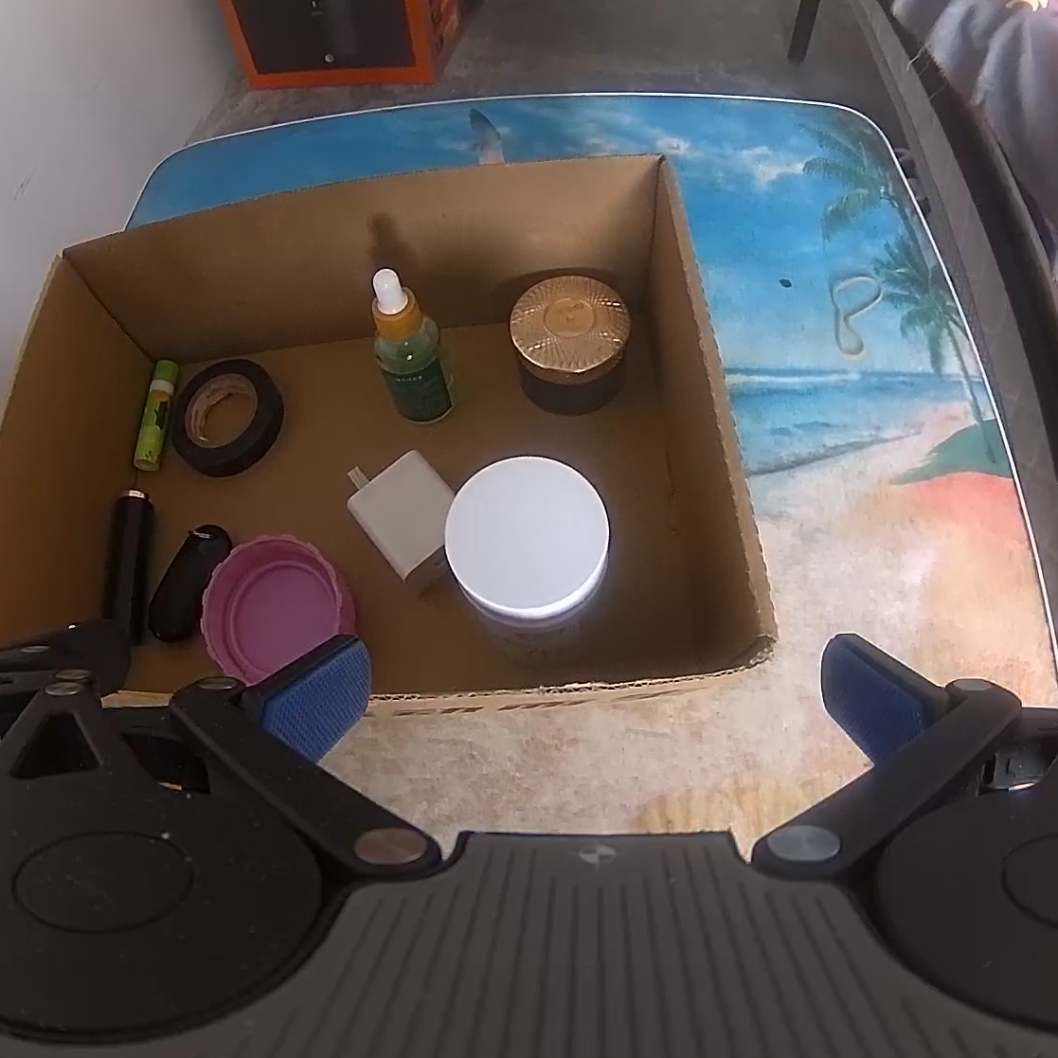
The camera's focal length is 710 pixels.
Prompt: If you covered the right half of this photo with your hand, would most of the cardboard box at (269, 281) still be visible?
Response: yes

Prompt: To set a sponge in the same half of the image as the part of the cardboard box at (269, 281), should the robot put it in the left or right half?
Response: left

